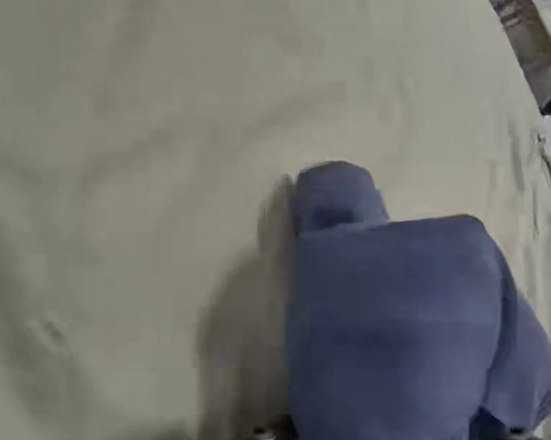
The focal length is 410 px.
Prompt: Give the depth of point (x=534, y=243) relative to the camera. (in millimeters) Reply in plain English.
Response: The camera is separated from point (x=534, y=243) by 353 millimeters.

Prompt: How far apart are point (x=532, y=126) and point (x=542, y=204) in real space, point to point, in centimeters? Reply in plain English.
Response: The real-world distance between point (x=532, y=126) and point (x=542, y=204) is approximately 24.9 centimeters.

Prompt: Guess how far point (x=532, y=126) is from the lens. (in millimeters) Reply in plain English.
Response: Looking through the camera, point (x=532, y=126) is about 606 millimeters away.

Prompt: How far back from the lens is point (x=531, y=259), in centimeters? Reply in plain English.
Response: The distance between the lens and point (x=531, y=259) is 32.3 centimeters.

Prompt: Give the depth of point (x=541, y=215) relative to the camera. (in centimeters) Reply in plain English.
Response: Relative to the camera, point (x=541, y=215) sits at a depth of 41.4 centimeters.

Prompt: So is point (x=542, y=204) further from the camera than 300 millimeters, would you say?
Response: yes

